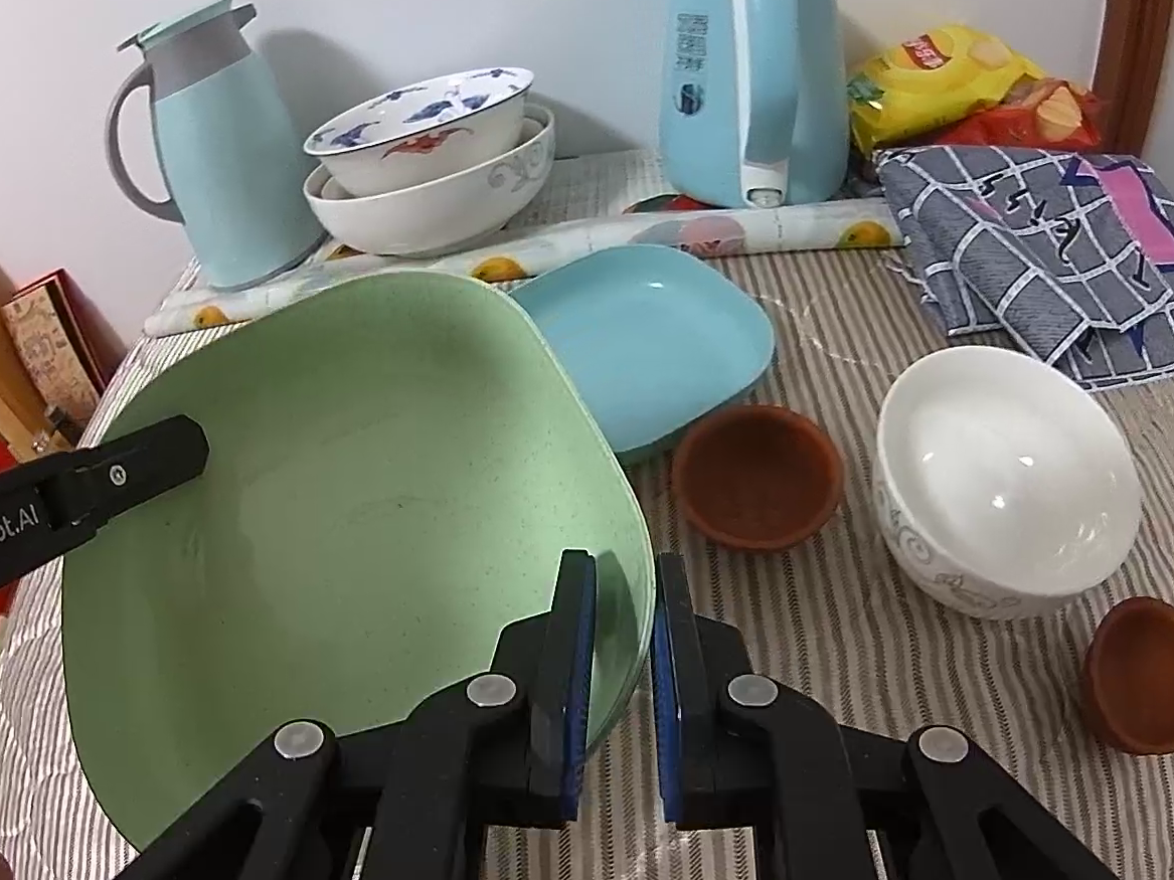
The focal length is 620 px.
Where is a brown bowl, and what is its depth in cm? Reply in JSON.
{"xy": [757, 474], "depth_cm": 27.0}
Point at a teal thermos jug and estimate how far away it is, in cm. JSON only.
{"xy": [225, 138], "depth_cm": 36.8}
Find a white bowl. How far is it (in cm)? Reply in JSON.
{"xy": [1008, 488], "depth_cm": 24.1}
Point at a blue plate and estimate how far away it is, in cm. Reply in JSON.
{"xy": [650, 333], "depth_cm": 34.7}
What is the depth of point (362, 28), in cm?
42.8
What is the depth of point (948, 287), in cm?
32.5
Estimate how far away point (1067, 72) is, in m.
0.449
